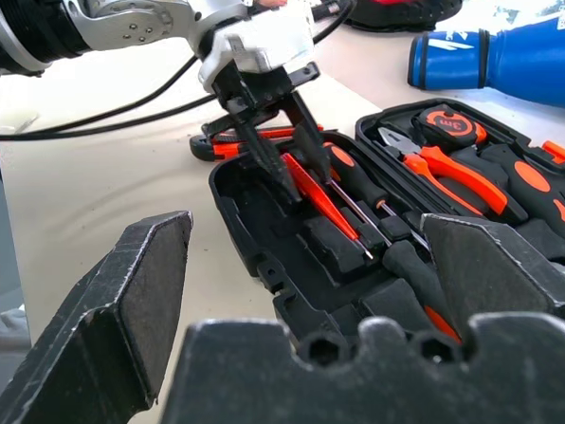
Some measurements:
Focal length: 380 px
Distance of the small all-orange screwdriver at (320, 200) from the lens?
10.9 inches
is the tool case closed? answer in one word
no
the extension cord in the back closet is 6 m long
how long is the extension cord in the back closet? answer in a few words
6 m
What is the depth value of the point at (102, 69)?
18.1 inches
What depth does the camera see the orange-and-black-handled screwdriver at (354, 181) at?
11.5 inches
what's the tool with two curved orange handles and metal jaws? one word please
pliers
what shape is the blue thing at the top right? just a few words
roughly cylindrical
